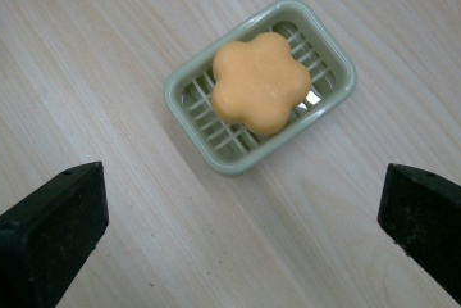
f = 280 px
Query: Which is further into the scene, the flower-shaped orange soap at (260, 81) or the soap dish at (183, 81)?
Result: soap dish
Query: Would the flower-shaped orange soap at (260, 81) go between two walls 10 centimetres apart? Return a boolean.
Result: True
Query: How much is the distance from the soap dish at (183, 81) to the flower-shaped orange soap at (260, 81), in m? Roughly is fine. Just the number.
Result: 0.06
